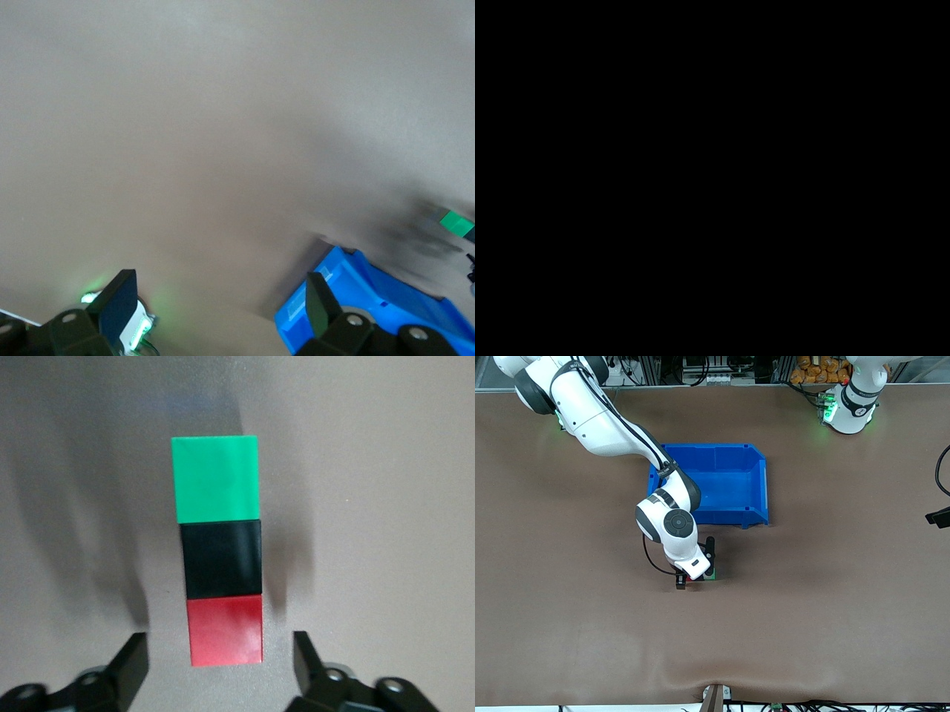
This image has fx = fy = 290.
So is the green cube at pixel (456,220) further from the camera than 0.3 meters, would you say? yes
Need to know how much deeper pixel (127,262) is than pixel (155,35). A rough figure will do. 0.17 meters
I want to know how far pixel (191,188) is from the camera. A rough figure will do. 0.56 meters
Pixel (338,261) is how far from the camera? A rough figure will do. 0.55 meters
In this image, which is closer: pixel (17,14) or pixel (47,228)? pixel (17,14)
